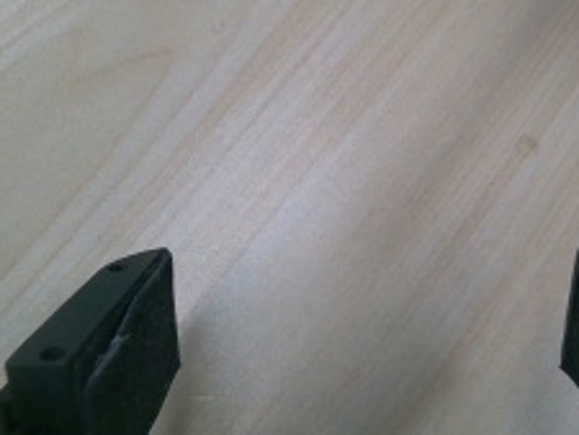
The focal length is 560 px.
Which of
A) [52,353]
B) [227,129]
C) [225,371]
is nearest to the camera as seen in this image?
[52,353]

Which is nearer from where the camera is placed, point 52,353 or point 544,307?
point 52,353

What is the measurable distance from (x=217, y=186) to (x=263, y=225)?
0.048 feet

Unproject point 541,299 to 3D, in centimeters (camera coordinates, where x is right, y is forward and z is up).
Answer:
(6.0, 12.8, -1.9)

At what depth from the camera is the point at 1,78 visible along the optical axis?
141 millimetres

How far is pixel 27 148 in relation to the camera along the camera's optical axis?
134 millimetres

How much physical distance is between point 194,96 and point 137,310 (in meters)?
0.08

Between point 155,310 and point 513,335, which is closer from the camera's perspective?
point 155,310

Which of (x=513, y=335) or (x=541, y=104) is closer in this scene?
(x=513, y=335)

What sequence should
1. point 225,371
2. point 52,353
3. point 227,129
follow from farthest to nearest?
point 227,129, point 225,371, point 52,353

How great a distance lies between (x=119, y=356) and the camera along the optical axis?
0.07 m

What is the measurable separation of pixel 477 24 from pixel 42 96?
0.379 feet

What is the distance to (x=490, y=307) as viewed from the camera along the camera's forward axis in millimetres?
126

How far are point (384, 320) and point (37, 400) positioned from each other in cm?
7.9

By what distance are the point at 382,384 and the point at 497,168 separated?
0.06 m

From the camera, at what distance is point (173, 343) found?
0.09 metres

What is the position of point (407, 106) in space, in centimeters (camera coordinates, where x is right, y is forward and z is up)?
(3.1, 14.4, 2.8)

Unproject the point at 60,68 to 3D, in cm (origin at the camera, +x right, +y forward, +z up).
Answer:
(-5.6, 14.2, 3.7)

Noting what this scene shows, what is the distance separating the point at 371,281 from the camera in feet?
0.42

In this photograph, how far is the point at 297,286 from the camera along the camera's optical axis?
0.411 ft

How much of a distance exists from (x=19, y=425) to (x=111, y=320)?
16mm

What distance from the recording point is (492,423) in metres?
0.12

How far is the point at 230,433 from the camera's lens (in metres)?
0.11
